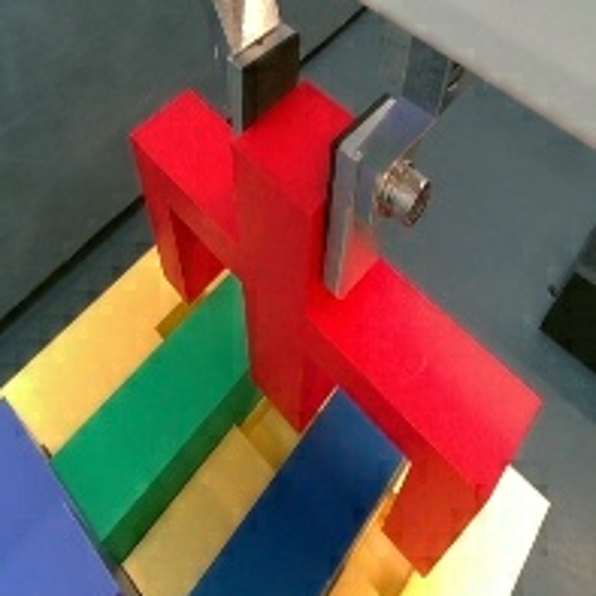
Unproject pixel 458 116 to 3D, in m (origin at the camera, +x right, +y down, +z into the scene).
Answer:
(0.146, -0.125, 0.445)

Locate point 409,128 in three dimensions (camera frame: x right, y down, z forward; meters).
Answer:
(0.025, -0.028, 0.108)

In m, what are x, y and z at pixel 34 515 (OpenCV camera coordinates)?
(-0.097, 0.060, 0.166)

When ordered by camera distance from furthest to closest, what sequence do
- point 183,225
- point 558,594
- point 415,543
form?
1. point 558,594
2. point 183,225
3. point 415,543

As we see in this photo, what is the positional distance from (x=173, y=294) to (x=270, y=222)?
0.148 meters

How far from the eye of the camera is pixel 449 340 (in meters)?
0.143

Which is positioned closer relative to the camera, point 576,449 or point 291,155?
point 291,155

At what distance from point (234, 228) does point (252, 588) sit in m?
0.101

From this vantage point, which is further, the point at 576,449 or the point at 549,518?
the point at 576,449

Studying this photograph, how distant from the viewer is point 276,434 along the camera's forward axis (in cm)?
25.6

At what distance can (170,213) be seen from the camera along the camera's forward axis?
19.0 centimetres

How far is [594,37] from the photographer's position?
5.9 centimetres

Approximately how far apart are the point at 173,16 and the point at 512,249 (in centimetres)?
30.0

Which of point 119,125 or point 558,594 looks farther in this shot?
point 119,125

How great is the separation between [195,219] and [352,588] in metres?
0.135

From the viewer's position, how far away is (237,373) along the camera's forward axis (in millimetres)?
217

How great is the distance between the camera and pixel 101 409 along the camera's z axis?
0.204 meters

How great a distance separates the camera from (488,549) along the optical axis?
0.706ft

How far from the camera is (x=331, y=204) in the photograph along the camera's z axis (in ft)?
0.401

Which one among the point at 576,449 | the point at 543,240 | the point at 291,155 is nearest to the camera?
the point at 291,155

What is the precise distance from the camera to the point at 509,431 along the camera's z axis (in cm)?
13.0

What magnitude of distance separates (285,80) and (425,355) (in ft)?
0.237
